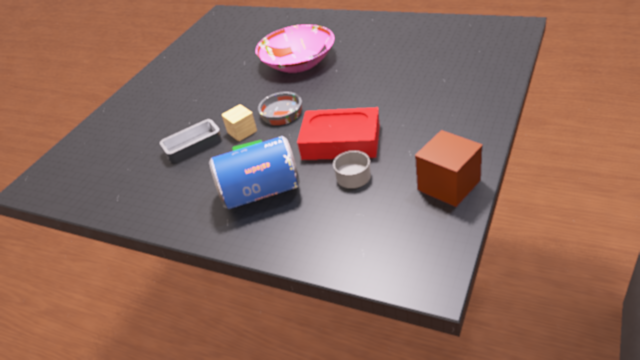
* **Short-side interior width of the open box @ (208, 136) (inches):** 1.5
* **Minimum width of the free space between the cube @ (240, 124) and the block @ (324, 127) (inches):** 3.5
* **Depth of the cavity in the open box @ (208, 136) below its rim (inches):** 0.7
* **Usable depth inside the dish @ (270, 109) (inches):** 0.5
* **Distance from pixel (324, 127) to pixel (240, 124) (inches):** 5.6
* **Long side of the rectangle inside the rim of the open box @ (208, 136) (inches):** 3.3
